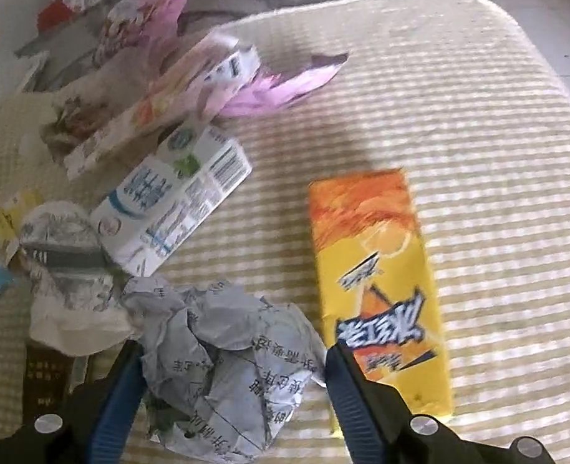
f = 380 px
Prompt: Which sits further from the lens, pixel 149,180 or pixel 249,344?
Response: Pixel 149,180.

Prompt: Which sits further from the lens, pixel 395,276 or pixel 269,291?
Response: Pixel 269,291.

Prompt: What's the distance between pixel 269,291 and pixel 172,461?
Response: 4.6 in.

Prompt: Estimate the camera's range to pixel 325,273.
Response: 7.3 in.

Prompt: Calculate the distance from pixel 349,187 to pixel 395,276.
Response: 2.2 in.

Prompt: 20 in: is pixel 349,187 farther than that from the camera? (yes/no)
Response: No.

